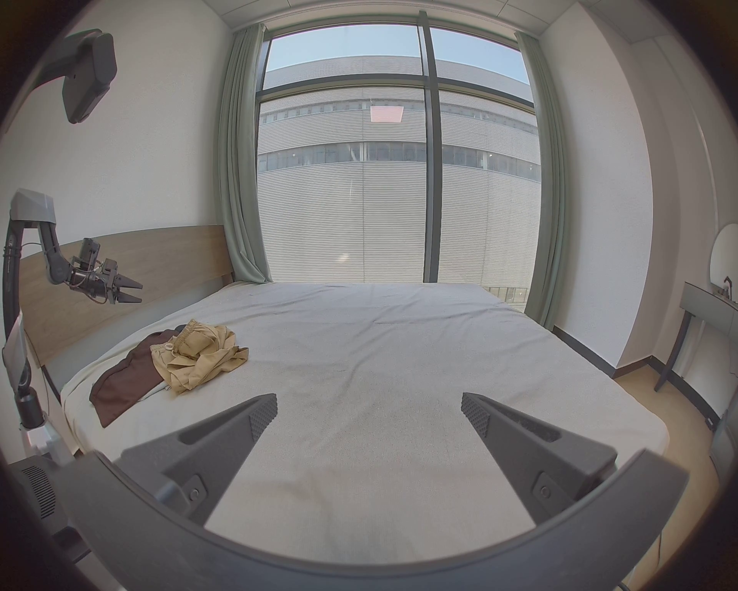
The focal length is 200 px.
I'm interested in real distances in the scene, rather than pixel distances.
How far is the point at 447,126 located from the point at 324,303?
60.06 inches

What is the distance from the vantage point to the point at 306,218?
1.459 meters

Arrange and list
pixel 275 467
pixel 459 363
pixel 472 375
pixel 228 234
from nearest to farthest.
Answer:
pixel 275 467 < pixel 472 375 < pixel 459 363 < pixel 228 234

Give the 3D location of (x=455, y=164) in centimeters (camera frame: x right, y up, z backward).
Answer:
(63.5, 94.6, -121.5)

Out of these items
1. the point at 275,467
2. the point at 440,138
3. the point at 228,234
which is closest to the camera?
the point at 275,467

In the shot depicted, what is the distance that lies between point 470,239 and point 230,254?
1830 mm

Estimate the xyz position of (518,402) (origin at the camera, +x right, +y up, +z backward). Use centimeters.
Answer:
(35.5, -25.1, -36.2)

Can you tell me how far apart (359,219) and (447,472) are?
1.511 metres

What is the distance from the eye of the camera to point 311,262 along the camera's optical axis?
155.7cm

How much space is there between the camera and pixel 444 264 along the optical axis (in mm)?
1432

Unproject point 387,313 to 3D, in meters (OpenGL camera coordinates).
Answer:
(0.090, -0.079, -0.905)

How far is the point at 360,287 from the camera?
1320 mm

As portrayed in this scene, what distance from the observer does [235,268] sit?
1.375 metres

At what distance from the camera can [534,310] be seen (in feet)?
4.369

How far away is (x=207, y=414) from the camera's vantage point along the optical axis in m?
0.338

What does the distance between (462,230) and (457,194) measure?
0.271 m

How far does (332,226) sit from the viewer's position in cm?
147.9

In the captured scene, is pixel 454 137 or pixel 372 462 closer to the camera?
pixel 372 462

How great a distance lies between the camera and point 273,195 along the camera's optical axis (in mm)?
1391

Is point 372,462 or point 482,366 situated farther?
point 482,366

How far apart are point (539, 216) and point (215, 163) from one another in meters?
2.662

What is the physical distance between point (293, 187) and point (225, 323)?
114.5cm

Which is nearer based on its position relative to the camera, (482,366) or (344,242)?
(482,366)
